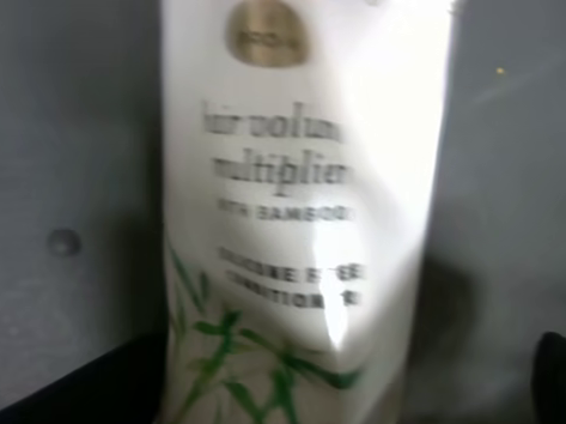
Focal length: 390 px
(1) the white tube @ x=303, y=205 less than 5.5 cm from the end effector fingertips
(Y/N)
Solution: Y
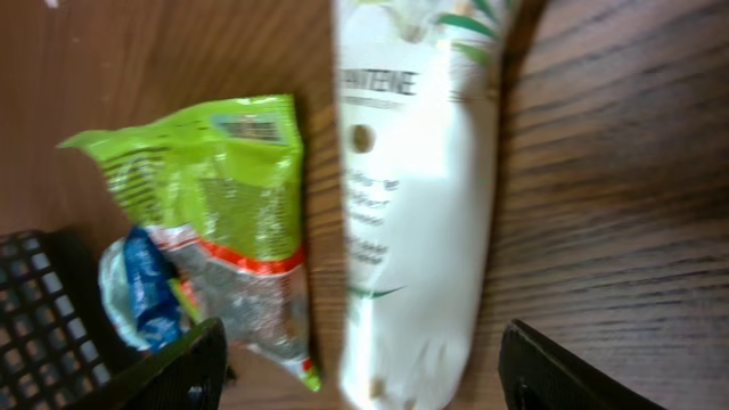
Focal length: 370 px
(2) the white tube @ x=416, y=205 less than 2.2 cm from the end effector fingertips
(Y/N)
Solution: N
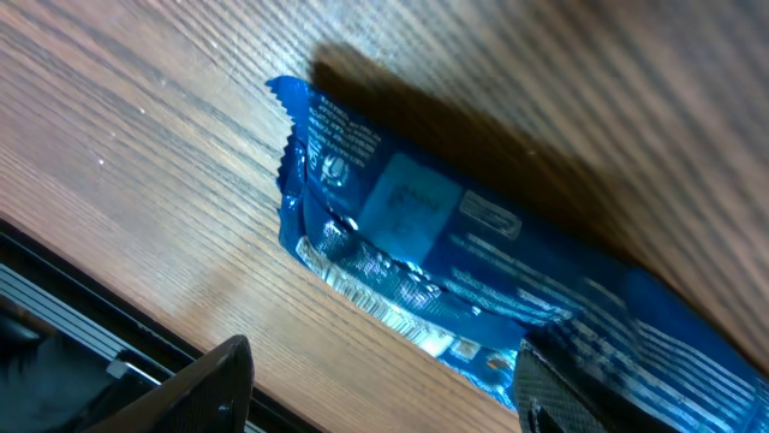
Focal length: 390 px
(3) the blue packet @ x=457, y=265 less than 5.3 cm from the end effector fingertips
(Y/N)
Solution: Y
